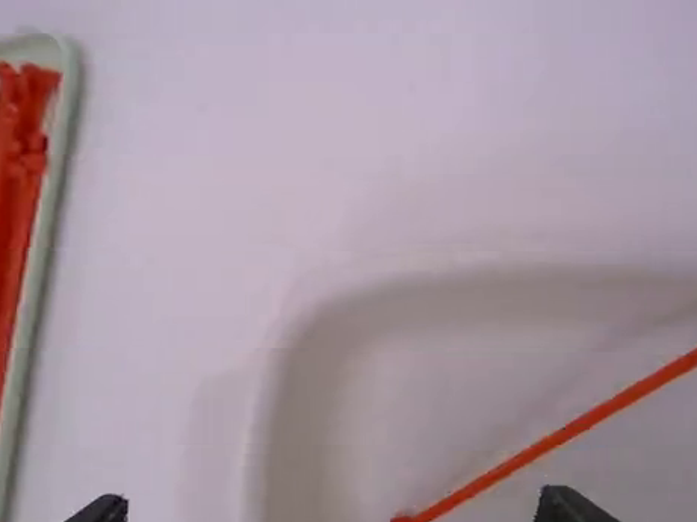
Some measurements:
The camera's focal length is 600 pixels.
How far into the scene is the bowl floor seen at [511, 360], counting from the camera? Answer in centimetres. Return JSON.
Answer:
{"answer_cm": 21.0}
How far into the scene is the spot at pixel [0, 62], counting from the camera? Answer in centimetres. Return JSON.
Answer:
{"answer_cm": 35.0}
How far into the scene is the spot at pixel [313, 32], counting from the camera? Answer in centimetres. Return JSON.
Answer:
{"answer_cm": 28.2}
